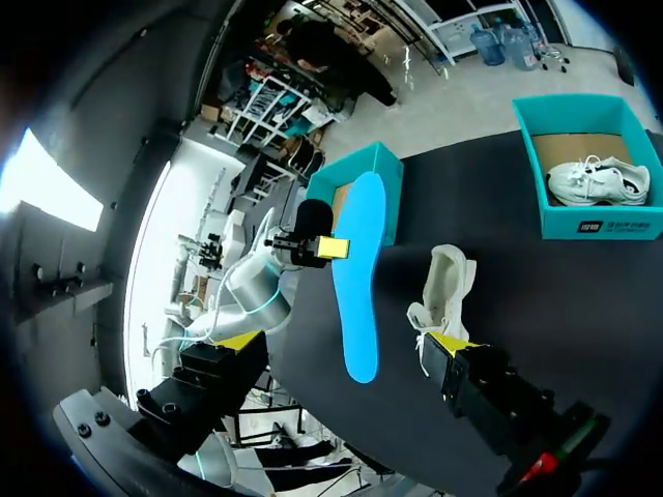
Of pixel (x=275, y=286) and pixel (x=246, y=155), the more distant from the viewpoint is pixel (x=246, y=155).
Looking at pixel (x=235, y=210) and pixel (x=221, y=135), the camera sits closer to pixel (x=235, y=210).
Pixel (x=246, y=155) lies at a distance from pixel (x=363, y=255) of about 470.5 cm.
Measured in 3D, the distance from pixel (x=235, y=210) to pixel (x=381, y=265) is 223.7 cm.
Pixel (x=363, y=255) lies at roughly 23.7 cm from the camera.
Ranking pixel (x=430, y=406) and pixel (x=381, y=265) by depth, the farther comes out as pixel (x=381, y=265).
